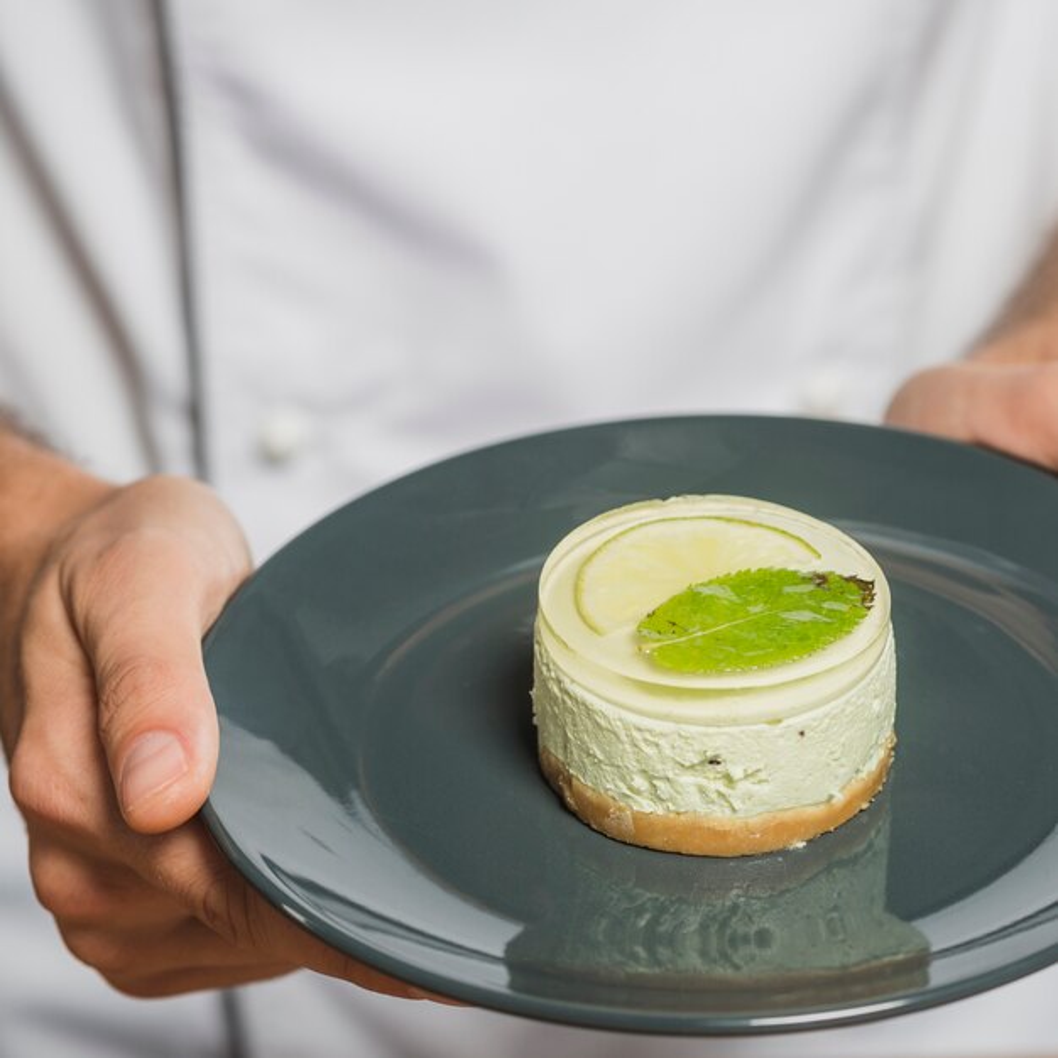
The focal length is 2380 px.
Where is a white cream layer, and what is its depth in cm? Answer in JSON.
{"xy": [722, 712], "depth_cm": 48.1}
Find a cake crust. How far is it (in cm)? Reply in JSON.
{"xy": [712, 827], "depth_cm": 49.2}
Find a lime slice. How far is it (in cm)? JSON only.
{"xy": [675, 563], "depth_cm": 51.9}
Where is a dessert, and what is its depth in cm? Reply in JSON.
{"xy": [712, 675], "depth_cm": 48.2}
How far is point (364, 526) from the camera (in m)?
0.567
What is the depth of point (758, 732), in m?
0.484
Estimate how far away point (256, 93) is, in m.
0.640
